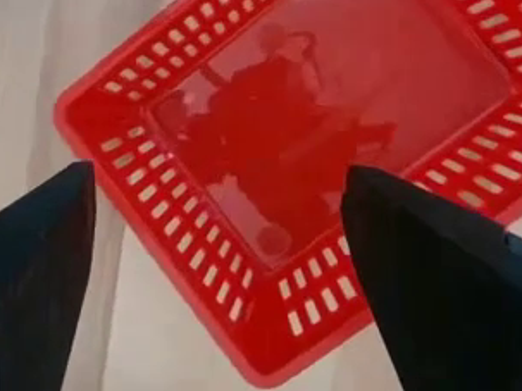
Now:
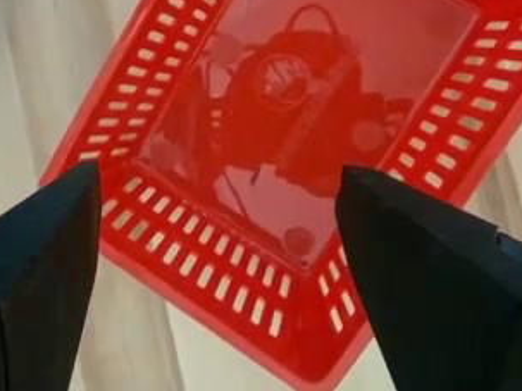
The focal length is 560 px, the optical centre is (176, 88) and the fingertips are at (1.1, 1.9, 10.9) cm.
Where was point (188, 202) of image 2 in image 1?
[180, 168]
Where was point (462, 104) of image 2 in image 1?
[480, 165]
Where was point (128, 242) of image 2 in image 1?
[124, 183]
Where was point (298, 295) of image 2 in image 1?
[257, 290]
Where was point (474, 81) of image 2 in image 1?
[497, 149]
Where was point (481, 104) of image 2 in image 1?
[502, 170]
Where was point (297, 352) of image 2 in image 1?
[250, 341]
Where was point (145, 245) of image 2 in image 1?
[138, 193]
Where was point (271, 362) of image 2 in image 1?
[227, 341]
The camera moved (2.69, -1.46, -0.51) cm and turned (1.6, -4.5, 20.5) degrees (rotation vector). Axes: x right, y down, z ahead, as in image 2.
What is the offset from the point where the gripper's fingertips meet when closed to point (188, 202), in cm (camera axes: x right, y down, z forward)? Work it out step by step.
In image 1: (180, 168)
Lens distortion: small
Corrected for the turn = (180, 168) rotated by (-1.6, 4.5, -20.5) degrees = (254, 170)
Disparity in x = 254 - 188 = 66 px
Pixels from centre = 254 - 176 = 78 px
Depth = (focal length * move right - pixels from centre * move ahead) / disparity = (560 * 2.69 - 78 * (-0.51)) / 66 = (1506.4 - (-39.78)) / 66 = 1546.18 / 66 = 23.4 cm
Right of the camera = (x - centre x) * depth / focal length = (188 - 176) * 23.4 / 560 = 0.5 cm
Down from the camera = (y - centre y) * depth / focal length = (202 - 88) * 23.4 / 560 = 4.8 cm
From the fingertips = (right, down, depth) - fingertips = (0.5, 4.8, 23.4) - (1.1, 1.9, 10.9) = (-0.6, 2.9, 12.5) cm
Between the fingers? no
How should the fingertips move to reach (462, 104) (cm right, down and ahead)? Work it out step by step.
In image 1: (480, 165)
Lens distortion: small
Corrected for the turn = (480, 165) rotated by (-1.6, 4.5, -20.5) degrees = (550, 60)
Disparity in x = 550 - 462 = 88 px
Pixels from centre = 550 - 176 = 374 px
Depth = (focal length * move right - pixels from centre * move ahead) / disparity = (560 * 2.69 - 374 * (-0.51)) / 88 = (1506.4 - (-190.74)) / 88 = 1697.14 / 88 = 19.3 cm
Right of the camera ~ 10.0 cm
Down from the camera ~ 0.5 cm
From the fingertips = (right, down, depth) - fingertips = (10.0, 0.5, 19.3) - (1.1, 1.9, 10.9) = (8.9, -1.4, 8.4) cm
Between the fingers? no
